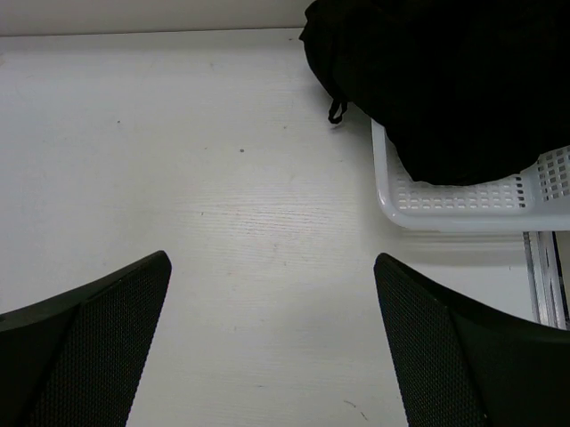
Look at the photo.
the spot at column 58, row 213 depth from viewpoint ... 520 mm
extra depth of the spot at column 120, row 110 over the basket @ column 445, row 209 ... 77 mm
nearer to lens (the spot at column 100, row 108 / the spot at column 367, row 312) ... the spot at column 367, row 312
3D distance between the basket @ column 445, row 209 and the spot at column 100, row 108 ... 549 mm
measured depth of the spot at column 152, row 173 ... 523 mm
lens-to-spot at column 18, row 83 distance ... 580 mm
the spot at column 95, row 300 z distance from camera ... 93 mm
